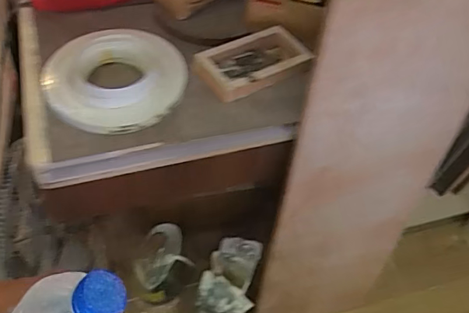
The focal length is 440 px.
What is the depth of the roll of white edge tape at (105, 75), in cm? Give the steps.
Edges: (40, 81), (188, 81)
True size: about 29.1 cm
Size in the image = 188 - 40 = 148 px
Depth = focal length * true size / size in the image = 440 * 29.1 / 148 = 86.5 cm
